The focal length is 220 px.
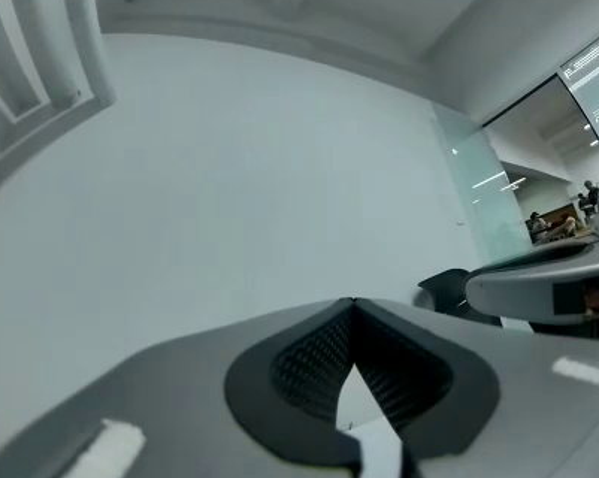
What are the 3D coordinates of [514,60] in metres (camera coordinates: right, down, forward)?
(1.949, -1.631, 1.047)

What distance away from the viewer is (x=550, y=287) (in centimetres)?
7.2

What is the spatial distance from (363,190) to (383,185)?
0.13 metres

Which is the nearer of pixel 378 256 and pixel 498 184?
pixel 378 256

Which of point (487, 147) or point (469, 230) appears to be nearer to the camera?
point (469, 230)

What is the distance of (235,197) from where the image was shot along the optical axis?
84.0 centimetres

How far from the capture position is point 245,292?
0.78m

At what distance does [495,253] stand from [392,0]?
2520 mm

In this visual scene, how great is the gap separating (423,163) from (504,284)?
138.1cm

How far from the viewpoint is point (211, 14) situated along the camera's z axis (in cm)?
115.0

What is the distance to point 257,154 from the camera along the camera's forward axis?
35.50 inches

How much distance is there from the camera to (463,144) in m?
1.40

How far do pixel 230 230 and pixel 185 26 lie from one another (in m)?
1.48

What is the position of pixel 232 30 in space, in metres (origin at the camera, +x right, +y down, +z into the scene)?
(-0.572, -1.398, 1.196)

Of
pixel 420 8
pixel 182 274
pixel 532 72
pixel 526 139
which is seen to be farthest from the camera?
pixel 526 139

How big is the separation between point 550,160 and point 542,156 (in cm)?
54.3

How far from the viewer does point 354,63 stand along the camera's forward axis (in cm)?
154.8

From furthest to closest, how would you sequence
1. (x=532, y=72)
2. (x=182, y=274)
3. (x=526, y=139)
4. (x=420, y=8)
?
(x=526, y=139) > (x=420, y=8) > (x=532, y=72) > (x=182, y=274)

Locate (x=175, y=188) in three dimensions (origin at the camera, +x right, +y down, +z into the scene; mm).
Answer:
(-444, -159, 778)

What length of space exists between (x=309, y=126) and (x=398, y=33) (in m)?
2.07

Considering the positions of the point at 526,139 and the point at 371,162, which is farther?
the point at 526,139

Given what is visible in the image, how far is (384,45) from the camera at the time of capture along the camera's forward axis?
5.669 ft

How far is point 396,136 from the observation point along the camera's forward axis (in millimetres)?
1194
